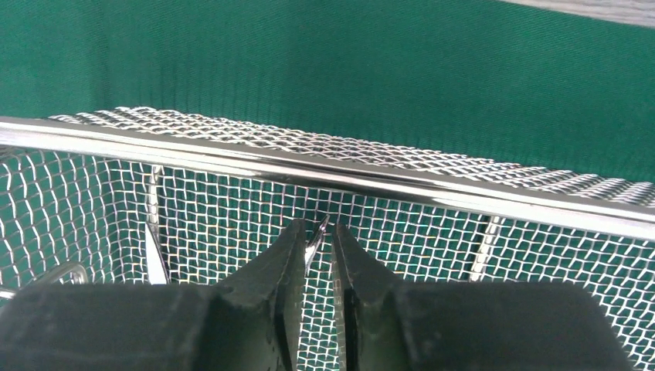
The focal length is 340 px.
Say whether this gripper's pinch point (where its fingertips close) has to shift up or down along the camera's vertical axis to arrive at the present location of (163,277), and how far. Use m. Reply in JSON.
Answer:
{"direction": "down", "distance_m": 0.025}

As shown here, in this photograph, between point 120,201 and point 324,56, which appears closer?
point 324,56

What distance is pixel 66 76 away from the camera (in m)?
0.142

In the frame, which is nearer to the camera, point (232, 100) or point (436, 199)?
point (436, 199)

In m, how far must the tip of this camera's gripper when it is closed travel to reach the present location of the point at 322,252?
0.013

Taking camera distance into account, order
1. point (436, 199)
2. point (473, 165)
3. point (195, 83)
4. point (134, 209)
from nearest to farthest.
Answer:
point (436, 199) → point (473, 165) → point (195, 83) → point (134, 209)

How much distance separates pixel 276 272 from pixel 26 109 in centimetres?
14.8

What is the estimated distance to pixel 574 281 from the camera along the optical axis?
0.151 m

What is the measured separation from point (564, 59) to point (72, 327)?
158 millimetres

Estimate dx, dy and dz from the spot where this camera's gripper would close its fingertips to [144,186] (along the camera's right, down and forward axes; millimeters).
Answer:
(-80, -19, 4)

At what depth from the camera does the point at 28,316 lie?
32 mm

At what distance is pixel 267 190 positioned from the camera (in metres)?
0.149

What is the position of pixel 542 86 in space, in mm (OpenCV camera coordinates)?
(84, -40, 127)

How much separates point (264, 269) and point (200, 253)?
0.288 ft

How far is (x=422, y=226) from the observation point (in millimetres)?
148

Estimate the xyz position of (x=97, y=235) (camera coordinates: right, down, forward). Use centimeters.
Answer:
(-10.2, 2.1, 15.0)

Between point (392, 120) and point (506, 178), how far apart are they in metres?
0.051

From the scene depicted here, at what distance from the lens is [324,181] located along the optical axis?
75 mm

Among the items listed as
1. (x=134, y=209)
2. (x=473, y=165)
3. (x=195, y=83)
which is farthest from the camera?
(x=134, y=209)

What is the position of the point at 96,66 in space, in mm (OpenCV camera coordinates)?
(-96, -52, 140)

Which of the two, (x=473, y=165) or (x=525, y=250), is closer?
(x=473, y=165)

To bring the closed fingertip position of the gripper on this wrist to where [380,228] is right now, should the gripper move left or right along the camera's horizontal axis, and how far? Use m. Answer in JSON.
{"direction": "right", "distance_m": 0.029}

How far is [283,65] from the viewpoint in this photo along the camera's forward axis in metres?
0.133

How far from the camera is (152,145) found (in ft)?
0.249

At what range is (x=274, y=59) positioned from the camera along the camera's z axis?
132mm

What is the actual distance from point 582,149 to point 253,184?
13.7 cm

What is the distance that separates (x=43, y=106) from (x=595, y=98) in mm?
230
